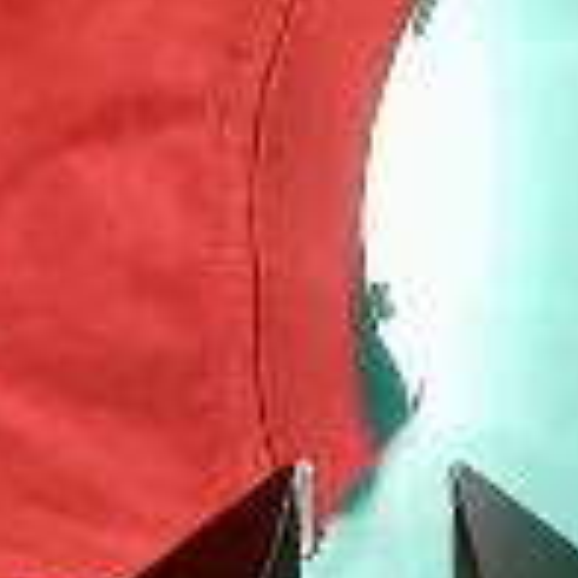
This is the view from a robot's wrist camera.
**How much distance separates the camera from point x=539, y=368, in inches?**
12.2 inches.

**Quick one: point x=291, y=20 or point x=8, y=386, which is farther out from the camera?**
Point x=8, y=386.

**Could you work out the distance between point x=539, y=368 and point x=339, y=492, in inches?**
2.4 inches.

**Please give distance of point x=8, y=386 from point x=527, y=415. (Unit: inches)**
5.1 inches.

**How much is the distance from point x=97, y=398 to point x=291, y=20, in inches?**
4.2 inches.

